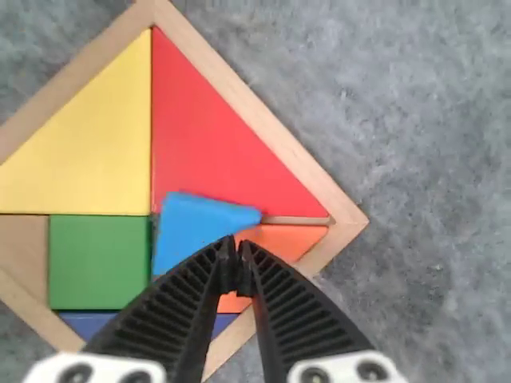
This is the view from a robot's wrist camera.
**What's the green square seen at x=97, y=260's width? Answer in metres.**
0.036 metres

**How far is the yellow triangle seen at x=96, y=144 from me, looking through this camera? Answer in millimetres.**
134 millimetres

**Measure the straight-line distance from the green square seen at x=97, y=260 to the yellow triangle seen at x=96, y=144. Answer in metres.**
0.043 metres

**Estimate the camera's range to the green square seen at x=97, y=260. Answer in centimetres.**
13.5 centimetres

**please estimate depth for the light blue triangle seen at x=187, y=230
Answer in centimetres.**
13.8 centimetres

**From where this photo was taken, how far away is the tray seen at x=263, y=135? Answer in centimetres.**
14.1 centimetres

